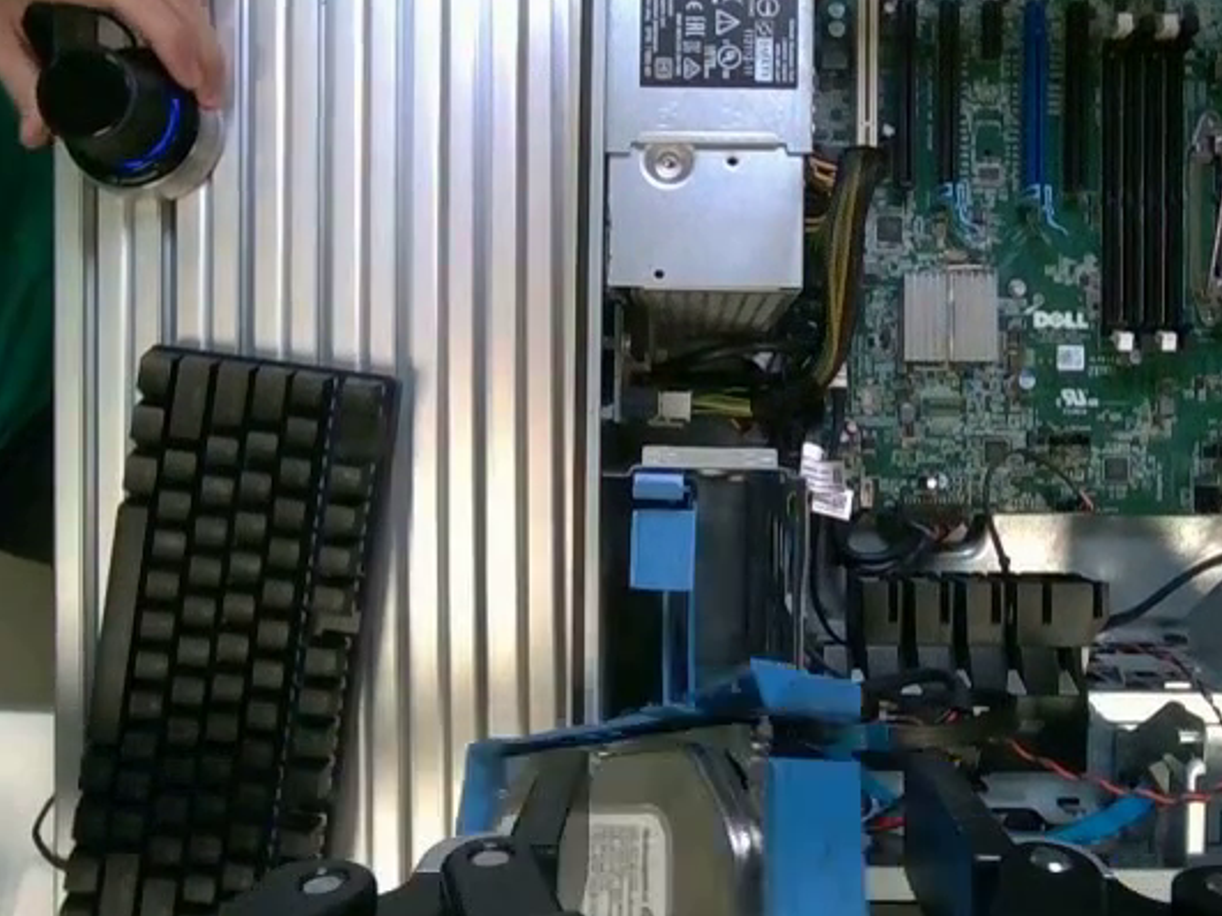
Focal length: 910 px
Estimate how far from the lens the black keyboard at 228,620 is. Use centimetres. 41.8 cm.
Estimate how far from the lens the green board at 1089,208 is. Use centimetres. 42.5 cm.
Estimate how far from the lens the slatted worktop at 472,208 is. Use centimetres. 45.3 cm.
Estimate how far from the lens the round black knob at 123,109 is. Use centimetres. 39.3 cm.
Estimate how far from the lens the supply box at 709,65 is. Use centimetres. 28.4 cm.
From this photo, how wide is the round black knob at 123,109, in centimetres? 6.0 cm.
